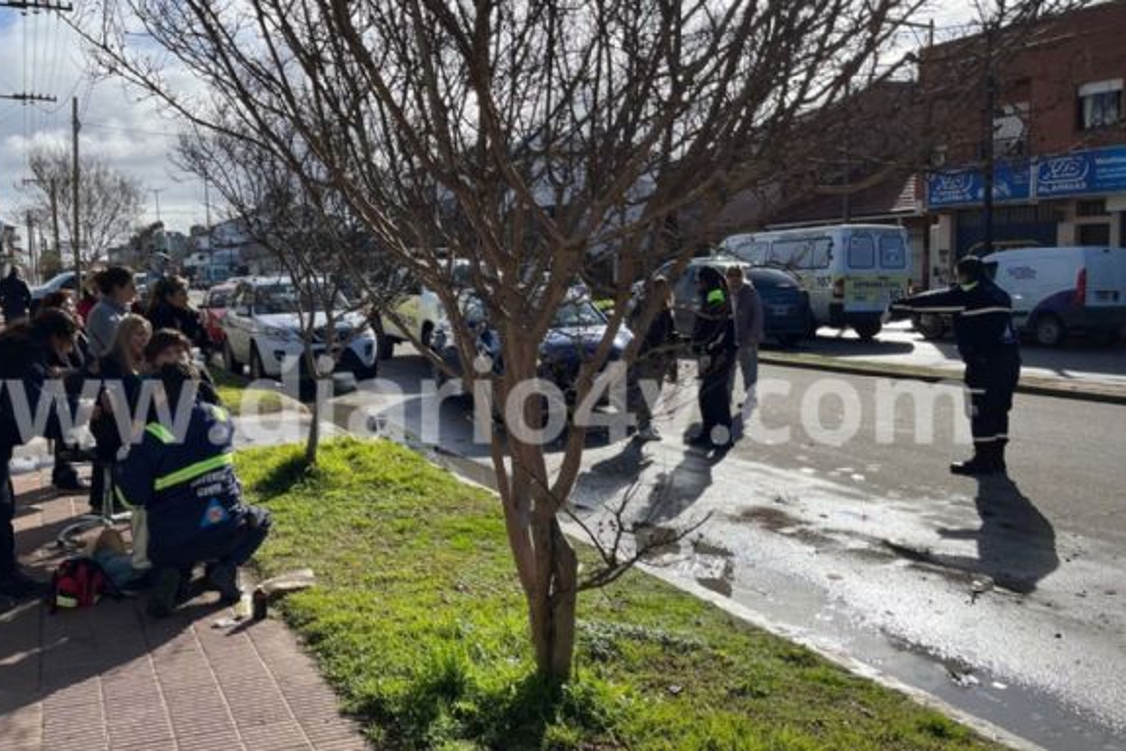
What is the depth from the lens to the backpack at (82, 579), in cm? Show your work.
Edge pixels: (51, 582), (108, 582)
Actual span parallel to the image plane ≈ 28.4 cm
Span in the image = 108 − 51 = 57 px
Focal length ≈ 1070 px
Distance = focal length × actual span / span in the image = 1070 × 28.4 / 57 = 533.1 cm
